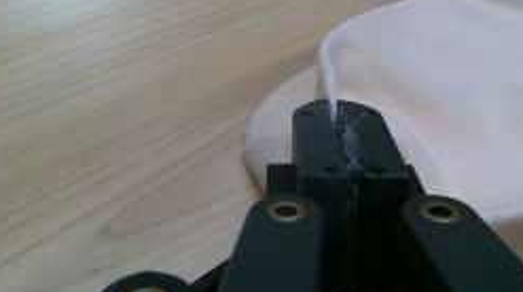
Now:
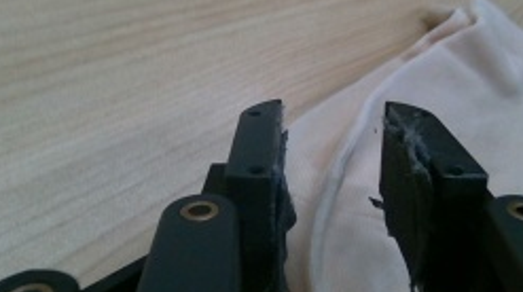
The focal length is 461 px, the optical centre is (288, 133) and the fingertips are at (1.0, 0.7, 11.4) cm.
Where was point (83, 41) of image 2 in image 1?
[118, 51]
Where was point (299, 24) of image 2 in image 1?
[297, 16]
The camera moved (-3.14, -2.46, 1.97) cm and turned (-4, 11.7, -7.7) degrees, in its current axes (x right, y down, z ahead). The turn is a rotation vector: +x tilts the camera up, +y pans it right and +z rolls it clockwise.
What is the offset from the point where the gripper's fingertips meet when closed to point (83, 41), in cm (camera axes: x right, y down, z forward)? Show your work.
Match in image 1: (118, 51)
Lens distortion: small
Corrected for the turn = (118, 51) rotated by (4, -11.7, 7.7) degrees = (14, -25)
Disparity in x = 14 - 83 = -69 px
Pixels from centre = 14 - 288 = -274 px
Depth = (focal length × move right - pixels from centre × move ahead) / disparity = (461 × (-3.14) - (-274) × 1.97) / (-69) = (-1447.54 - (-539.78)) / (-69) = -907.76 / (-69) = 13.2 cm
Right of the camera = (x - centre x) × depth / focal length = (83 - 288) × 13.2 / 461 = -5.9 cm
Down from the camera = (y - centre y) × depth / focal length = (41 - 133) × 13.2 / 461 = -2.6 cm
From the fingertips = (right, down, depth) - fingertips = (-5.9, -2.6, 13.2) - (1.0, 0.7, 11.4) = (-6.9, -3.3, 1.8) cm
Would closing now pinch that exact spot? no
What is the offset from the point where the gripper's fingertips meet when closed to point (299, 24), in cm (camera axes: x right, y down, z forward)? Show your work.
Match in image 1: (297, 16)
Lens distortion: small
Corrected for the turn = (297, 16) rotated by (4, -11.7, 7.7) degrees = (220, -25)
Disparity in x = 220 - 299 = -79 px
Pixels from centre = 220 - 288 = -68 px
Depth = (focal length × move right - pixels from centre × move ahead) / disparity = (461 × (-3.14) - (-68) × 1.97) / (-79) = (-1447.54 - (-133.96)) / (-79) = -1313.58 / (-79) = 16.6 cm
Right of the camera = (x - centre x) × depth / focal length = (299 - 288) × 16.6 / 461 = 0.4 cm
Down from the camera = (y - centre y) × depth / focal length = (24 - 133) × 16.6 / 461 = -3.9 cm
From the fingertips = (right, down, depth) - fingertips = (0.4, -3.9, 16.6) - (1.0, 0.7, 11.4) = (-0.6, -4.6, 5.2) cm
Would closing now pinch that exact spot? no
